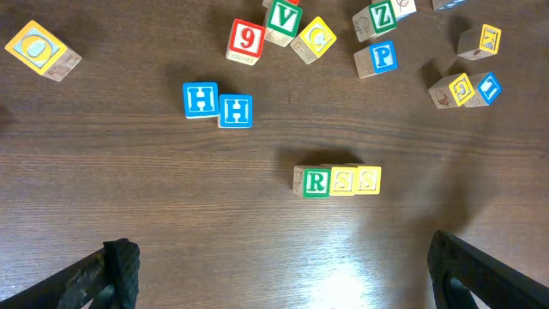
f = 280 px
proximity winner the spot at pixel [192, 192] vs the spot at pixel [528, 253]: spot at pixel [192, 192]
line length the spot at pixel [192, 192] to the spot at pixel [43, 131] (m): 0.141
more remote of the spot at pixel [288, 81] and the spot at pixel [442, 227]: spot at pixel [442, 227]
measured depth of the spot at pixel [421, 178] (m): 0.363
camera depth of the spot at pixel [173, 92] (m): 0.273
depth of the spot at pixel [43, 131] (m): 0.246
